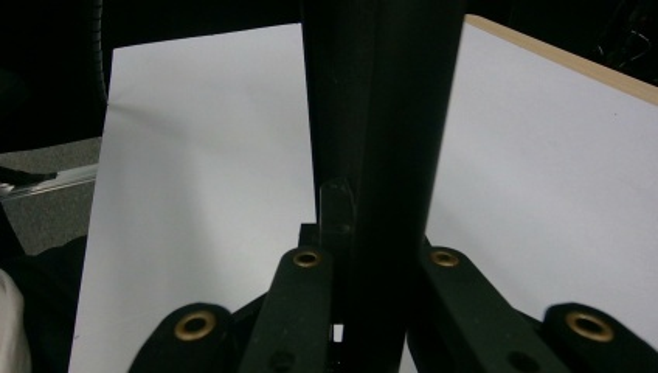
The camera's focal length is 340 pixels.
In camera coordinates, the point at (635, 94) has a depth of 38.6 centimeters.
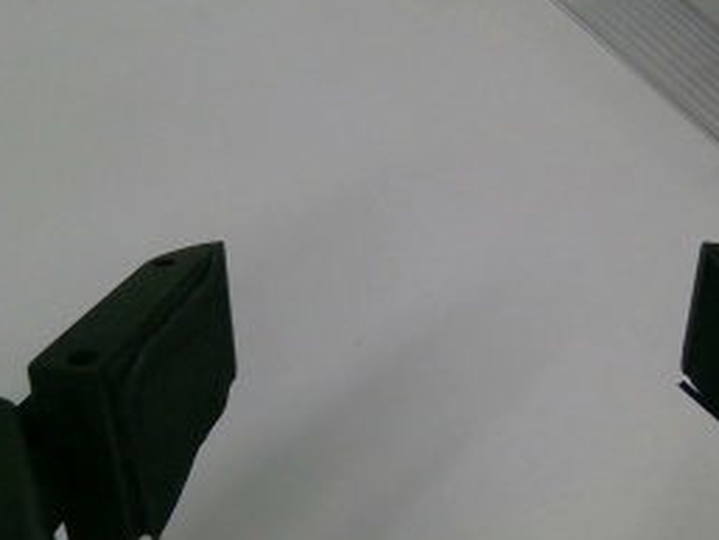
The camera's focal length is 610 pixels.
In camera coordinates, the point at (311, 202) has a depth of 23.4 centimeters.
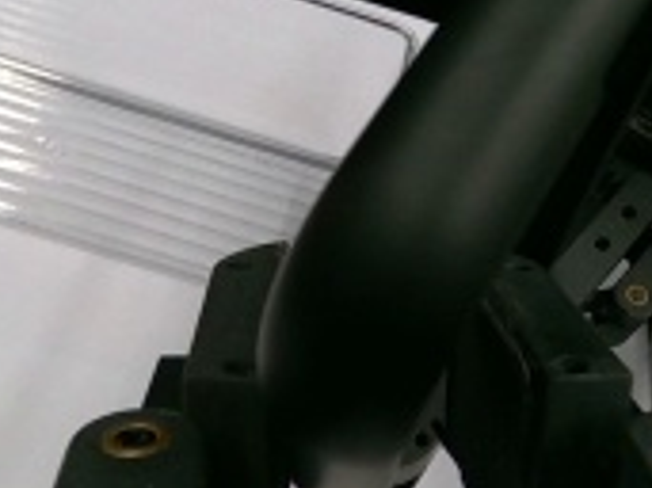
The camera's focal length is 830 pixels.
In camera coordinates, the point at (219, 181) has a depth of 35.6 centimeters.
